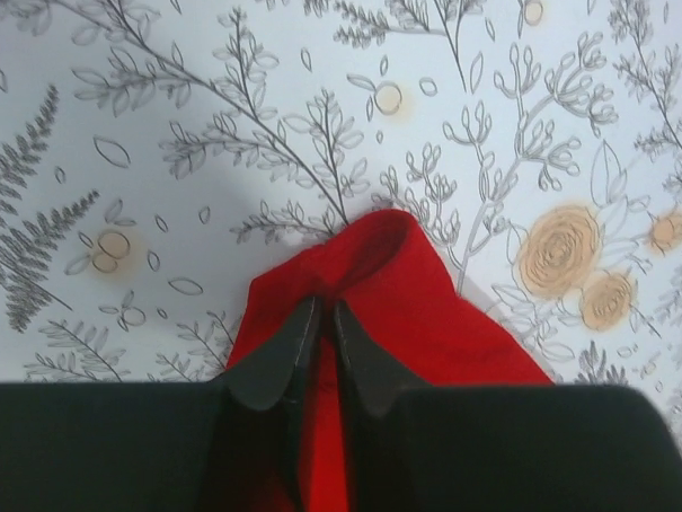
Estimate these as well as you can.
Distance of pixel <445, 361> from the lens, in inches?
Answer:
7.1
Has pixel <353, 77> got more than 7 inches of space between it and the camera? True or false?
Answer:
False
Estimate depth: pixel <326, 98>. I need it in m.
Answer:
0.131
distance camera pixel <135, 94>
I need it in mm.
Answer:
117
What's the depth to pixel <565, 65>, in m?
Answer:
0.151
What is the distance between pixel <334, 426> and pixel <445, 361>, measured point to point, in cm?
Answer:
5.2
